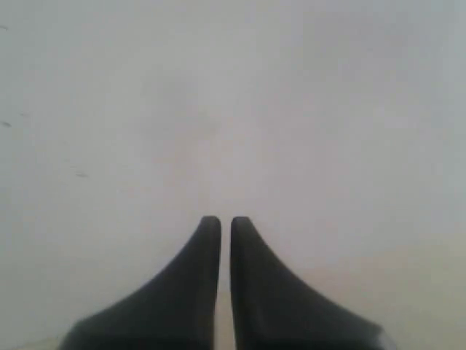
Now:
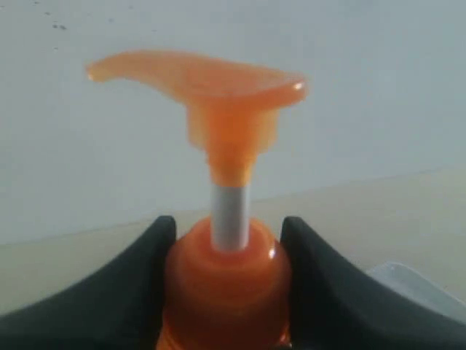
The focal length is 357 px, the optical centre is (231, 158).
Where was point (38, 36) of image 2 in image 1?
[65, 182]
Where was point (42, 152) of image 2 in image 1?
[59, 267]
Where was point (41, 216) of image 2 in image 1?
[53, 318]
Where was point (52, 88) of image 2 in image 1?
[72, 218]
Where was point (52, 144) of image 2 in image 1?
[67, 259]
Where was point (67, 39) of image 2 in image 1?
[88, 182]
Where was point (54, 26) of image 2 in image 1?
[79, 174]
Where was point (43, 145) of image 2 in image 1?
[60, 261]
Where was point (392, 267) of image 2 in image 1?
out of view
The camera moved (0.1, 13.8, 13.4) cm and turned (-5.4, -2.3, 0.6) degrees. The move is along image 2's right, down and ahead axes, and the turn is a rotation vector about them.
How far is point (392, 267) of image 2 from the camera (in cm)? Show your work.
Match in image 1: out of view, so can't triangulate
Estimated depth: about 54.5 cm
